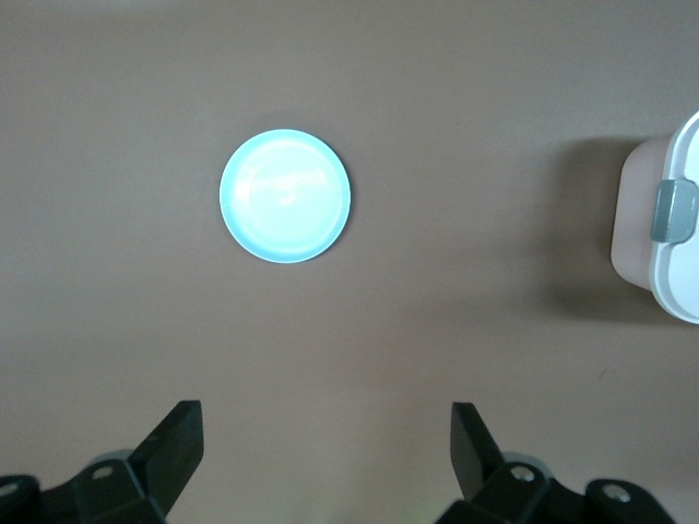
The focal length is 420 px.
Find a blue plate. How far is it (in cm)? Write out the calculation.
Location: (284, 195)
Opposite edges: (285, 129), (285, 263)
Apparent size = 263 - 129 = 134 px
Real size ≈ 18.7 cm
Distance from the camera = focal length × real size / apparent size = 420 × 18.7 / 134 = 58.6 cm
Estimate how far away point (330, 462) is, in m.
0.66
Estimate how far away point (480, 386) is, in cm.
63.2
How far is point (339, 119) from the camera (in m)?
0.59
